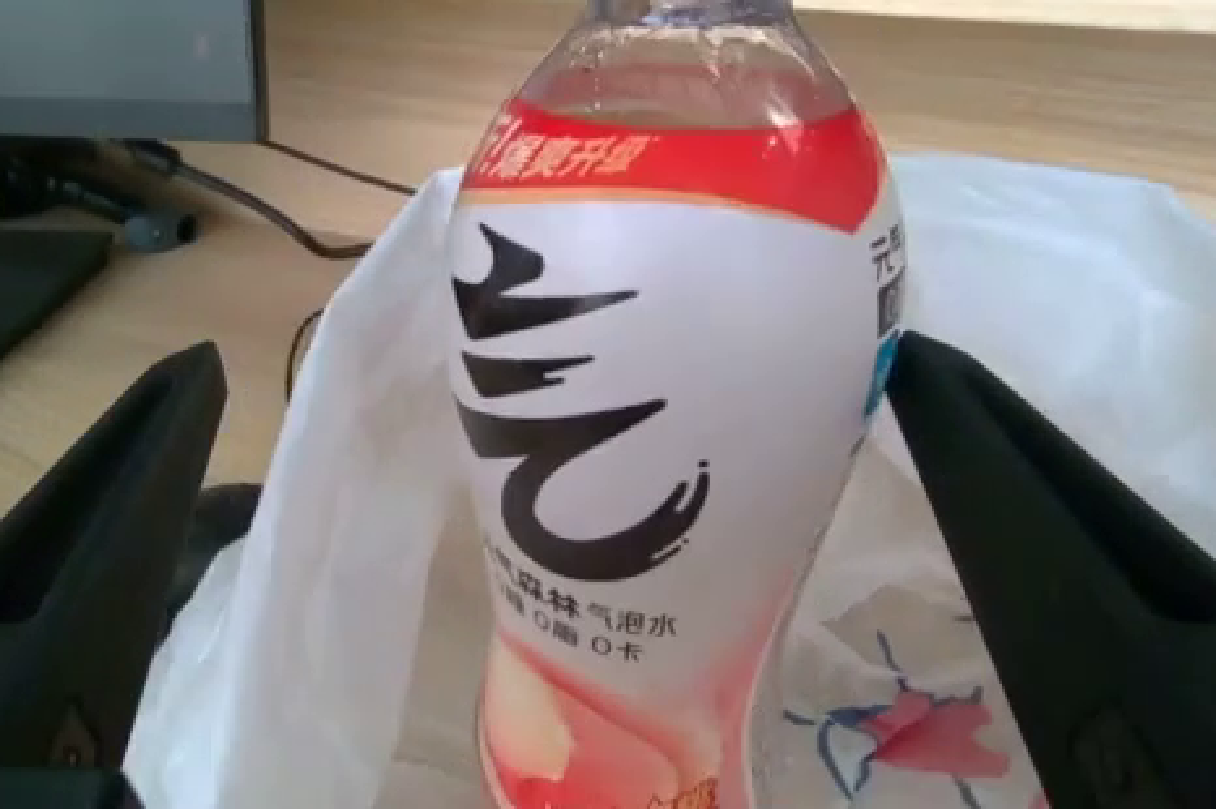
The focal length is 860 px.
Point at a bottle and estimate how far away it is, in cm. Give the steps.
Location: (671, 455)
Edge pixels: (450, 381), (885, 381)
Size in pixels = 885 - 450 = 435 px
Actual size: about 6.0 cm
Depth = focal length * actual size / size in pixels = 860 * 6.0 / 435 = 11.9 cm
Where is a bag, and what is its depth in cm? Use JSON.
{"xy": [330, 638], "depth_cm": 17.3}
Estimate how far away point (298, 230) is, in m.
0.520
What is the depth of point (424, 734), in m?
0.220
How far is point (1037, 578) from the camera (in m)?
0.087
